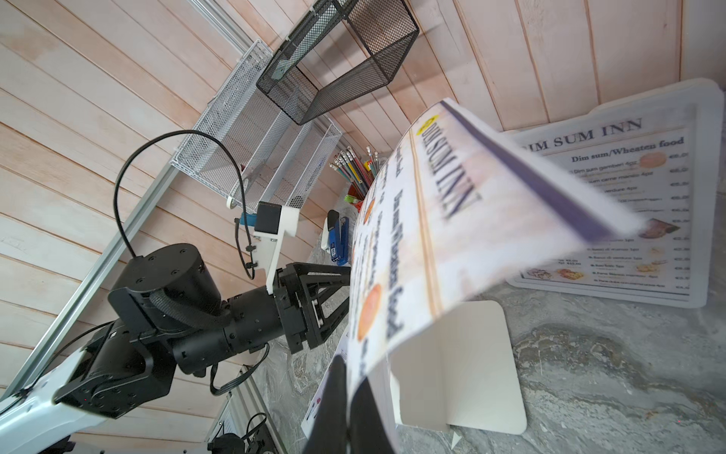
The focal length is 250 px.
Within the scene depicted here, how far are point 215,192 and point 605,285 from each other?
2.456 feet

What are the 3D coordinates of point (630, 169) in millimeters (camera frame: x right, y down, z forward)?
(240, -43, 215)

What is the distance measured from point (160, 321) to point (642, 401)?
0.46 meters

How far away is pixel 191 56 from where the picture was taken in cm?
63.8

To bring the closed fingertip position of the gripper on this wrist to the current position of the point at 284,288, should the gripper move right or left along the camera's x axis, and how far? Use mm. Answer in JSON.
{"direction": "left", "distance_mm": 65}

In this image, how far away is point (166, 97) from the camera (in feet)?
2.03

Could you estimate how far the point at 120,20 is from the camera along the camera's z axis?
1.842ft

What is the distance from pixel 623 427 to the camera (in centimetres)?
24.8

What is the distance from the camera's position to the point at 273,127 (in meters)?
0.64

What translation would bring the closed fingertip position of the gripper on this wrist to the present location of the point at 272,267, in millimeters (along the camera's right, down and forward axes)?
(-82, -7, 178)

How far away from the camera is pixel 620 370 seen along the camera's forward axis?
26.6cm

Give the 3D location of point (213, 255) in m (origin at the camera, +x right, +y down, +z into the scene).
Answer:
(-0.378, 0.083, 0.711)

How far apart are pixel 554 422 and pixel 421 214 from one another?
35.6 cm

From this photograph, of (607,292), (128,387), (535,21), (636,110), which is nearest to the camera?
(636,110)

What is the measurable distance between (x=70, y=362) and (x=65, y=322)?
426mm

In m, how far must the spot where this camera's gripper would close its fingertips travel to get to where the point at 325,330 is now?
0.18

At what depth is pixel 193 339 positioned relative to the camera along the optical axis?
246 mm

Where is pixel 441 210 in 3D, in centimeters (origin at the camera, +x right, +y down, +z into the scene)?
(2.7, -0.4, 7.3)

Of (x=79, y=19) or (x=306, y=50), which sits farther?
(x=79, y=19)

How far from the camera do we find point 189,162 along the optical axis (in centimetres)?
58.6

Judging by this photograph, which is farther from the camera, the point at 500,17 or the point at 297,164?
the point at 297,164

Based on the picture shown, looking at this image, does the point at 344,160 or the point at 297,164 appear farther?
the point at 297,164

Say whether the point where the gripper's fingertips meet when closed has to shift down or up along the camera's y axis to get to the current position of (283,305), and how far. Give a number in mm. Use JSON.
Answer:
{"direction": "down", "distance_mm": 25}

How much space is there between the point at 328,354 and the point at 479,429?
1.062 ft

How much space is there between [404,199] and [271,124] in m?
0.63

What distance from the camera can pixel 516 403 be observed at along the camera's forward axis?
307 mm

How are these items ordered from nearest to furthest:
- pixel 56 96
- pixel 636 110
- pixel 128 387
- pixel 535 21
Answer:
pixel 636 110 < pixel 128 387 < pixel 535 21 < pixel 56 96
